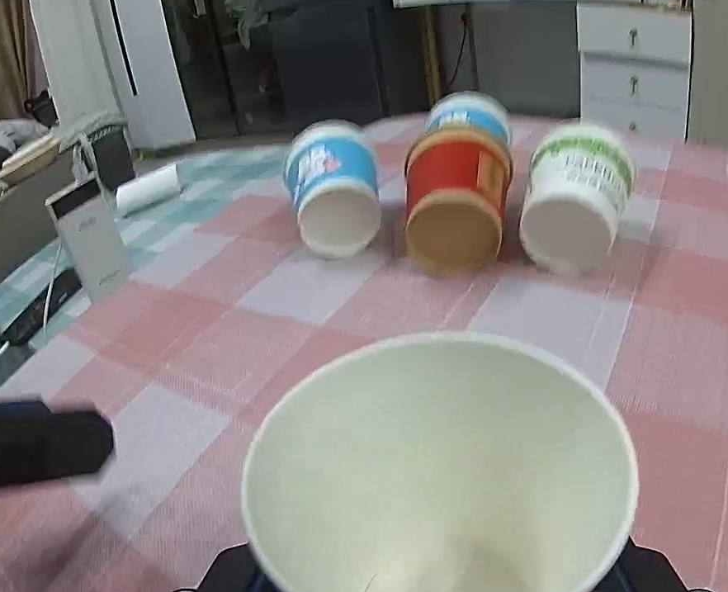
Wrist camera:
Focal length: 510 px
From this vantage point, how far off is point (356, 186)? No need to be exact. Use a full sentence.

Point (356, 186) has a depth from the camera of 32 centimeters.

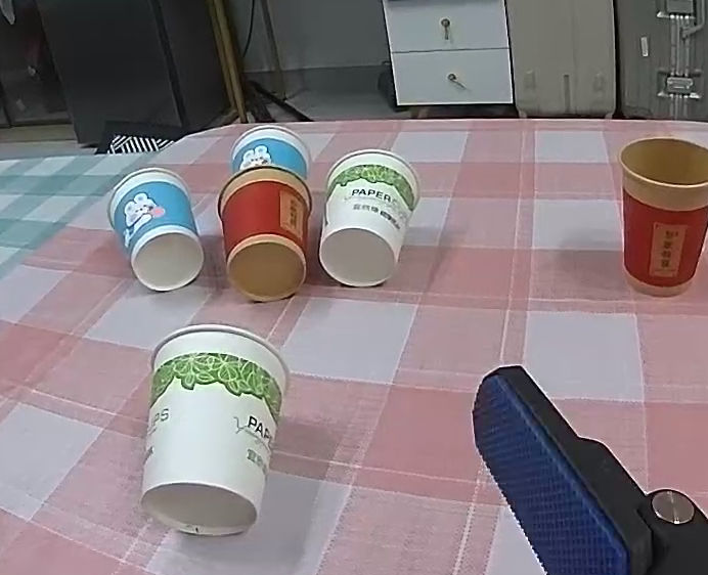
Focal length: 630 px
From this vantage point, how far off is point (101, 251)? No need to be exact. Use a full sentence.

Point (101, 251) has a depth from the camera of 54 centimeters.

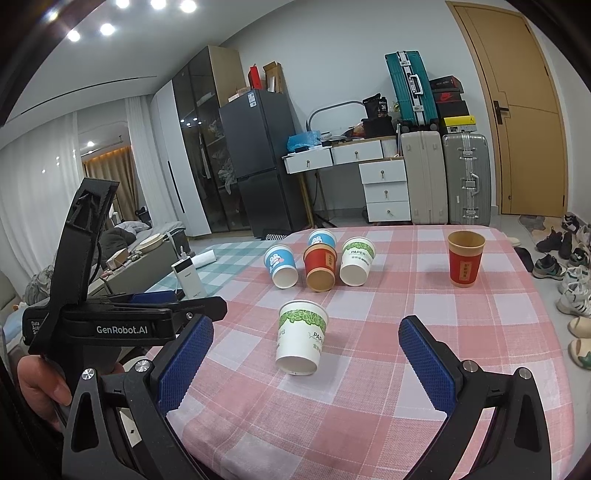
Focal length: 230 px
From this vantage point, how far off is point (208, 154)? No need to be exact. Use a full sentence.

Point (208, 154) has a depth from the camera of 233 centimeters.

